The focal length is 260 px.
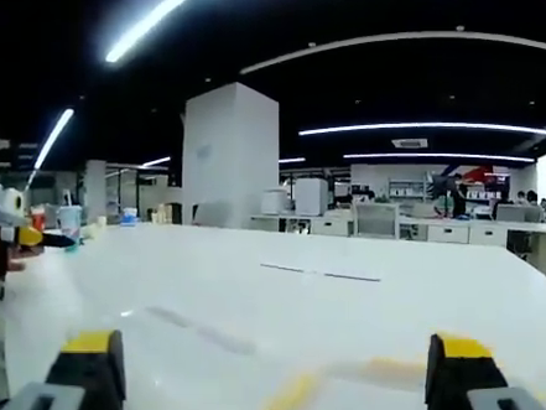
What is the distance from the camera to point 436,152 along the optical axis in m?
5.275

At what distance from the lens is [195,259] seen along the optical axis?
0.700 m

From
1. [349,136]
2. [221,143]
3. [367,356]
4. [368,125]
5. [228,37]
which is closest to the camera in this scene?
[367,356]

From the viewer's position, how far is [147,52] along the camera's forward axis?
8.363 ft

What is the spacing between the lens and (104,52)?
7.565 ft

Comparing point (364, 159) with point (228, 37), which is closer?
point (228, 37)

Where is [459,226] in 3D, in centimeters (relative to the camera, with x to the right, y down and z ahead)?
(164.2, 15.3, 186.1)

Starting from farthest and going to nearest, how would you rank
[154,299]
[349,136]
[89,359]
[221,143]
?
[349,136]
[221,143]
[154,299]
[89,359]

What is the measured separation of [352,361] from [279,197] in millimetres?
2884

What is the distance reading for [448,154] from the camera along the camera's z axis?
5.186 metres

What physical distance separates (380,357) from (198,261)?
1.775 feet

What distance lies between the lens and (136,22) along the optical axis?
1861 mm

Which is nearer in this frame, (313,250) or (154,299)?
(154,299)

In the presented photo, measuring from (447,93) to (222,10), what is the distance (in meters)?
3.456

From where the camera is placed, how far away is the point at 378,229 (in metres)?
2.299

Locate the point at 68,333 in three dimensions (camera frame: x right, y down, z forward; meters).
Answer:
(-0.256, 0.154, 0.220)

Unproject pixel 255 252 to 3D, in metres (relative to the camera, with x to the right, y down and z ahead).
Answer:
(-0.054, 0.146, 0.804)

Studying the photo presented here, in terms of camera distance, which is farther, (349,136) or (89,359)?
(349,136)

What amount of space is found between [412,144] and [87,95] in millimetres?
6651

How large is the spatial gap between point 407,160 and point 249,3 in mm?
5021

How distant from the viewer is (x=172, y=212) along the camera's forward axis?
4.186m

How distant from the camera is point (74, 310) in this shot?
289 mm

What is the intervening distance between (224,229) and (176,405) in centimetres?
132.0
